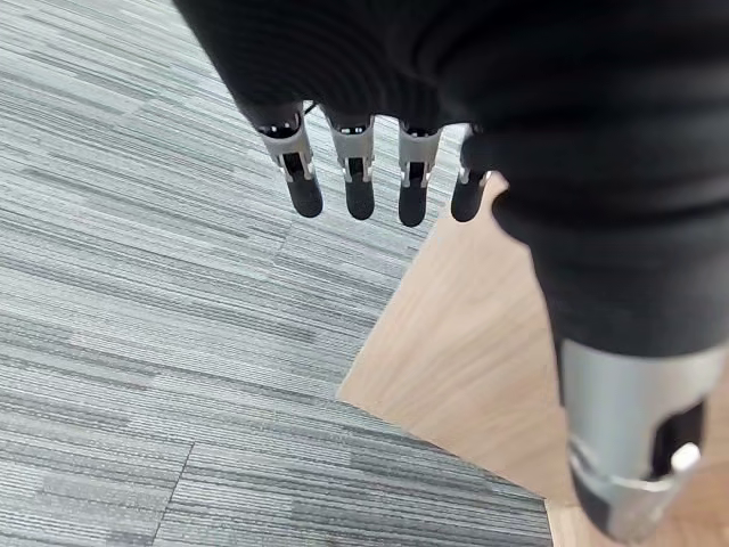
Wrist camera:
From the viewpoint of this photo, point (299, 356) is 55.3 centimeters away.
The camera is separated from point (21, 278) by 47.0 centimeters.
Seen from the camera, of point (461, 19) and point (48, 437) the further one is point (48, 437).
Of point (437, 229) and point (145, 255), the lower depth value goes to point (437, 229).
